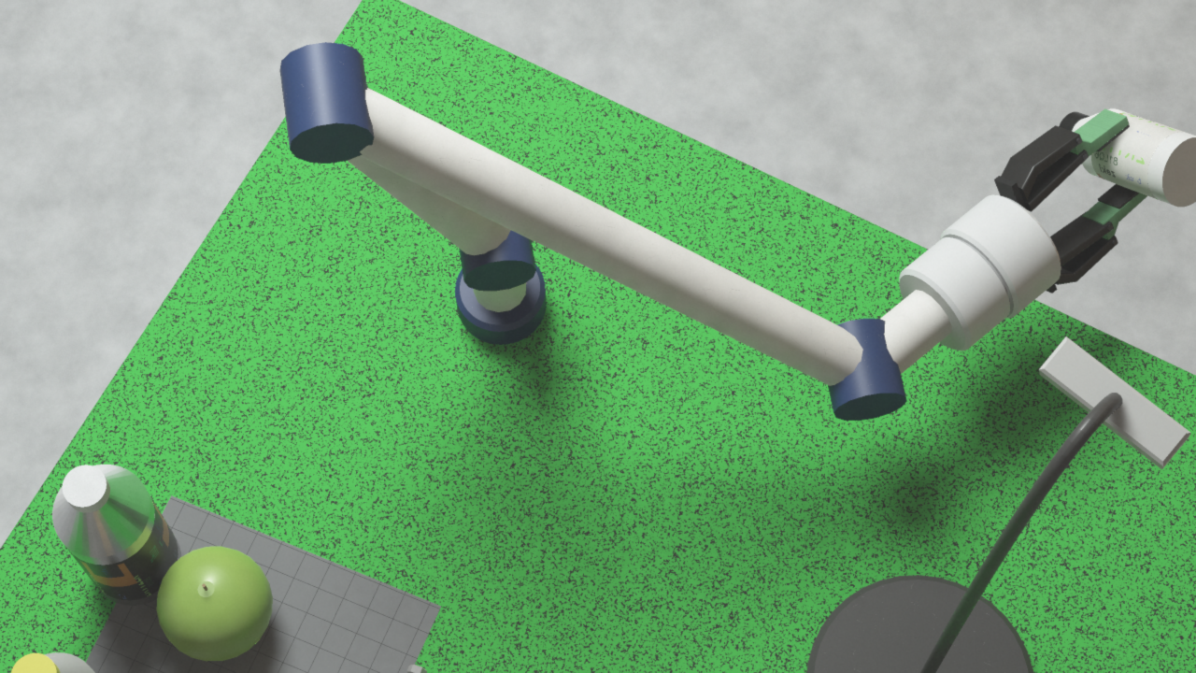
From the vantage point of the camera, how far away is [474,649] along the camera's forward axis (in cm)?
166.9

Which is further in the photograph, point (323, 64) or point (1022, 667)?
point (1022, 667)

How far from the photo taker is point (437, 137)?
1446 mm

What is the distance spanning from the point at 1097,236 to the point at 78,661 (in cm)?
80.3

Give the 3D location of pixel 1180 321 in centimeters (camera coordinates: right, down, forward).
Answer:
(69.4, -1.8, 267.0)

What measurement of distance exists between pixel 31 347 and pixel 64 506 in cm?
115.4

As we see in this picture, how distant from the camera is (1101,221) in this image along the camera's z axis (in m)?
1.69

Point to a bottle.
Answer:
[115, 532]

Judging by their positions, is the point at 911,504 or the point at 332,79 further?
the point at 911,504

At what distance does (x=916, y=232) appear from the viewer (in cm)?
271.5

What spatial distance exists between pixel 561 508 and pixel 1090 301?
1.16 m

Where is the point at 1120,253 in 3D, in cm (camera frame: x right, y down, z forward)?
(63.0, -10.0, 270.3)

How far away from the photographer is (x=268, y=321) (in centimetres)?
177.0

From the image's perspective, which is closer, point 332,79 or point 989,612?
point 332,79

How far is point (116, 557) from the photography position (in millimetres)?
1573

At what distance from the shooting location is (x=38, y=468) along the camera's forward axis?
260.7cm

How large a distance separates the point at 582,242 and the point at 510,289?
0.21 metres

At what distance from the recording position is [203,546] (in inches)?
66.91
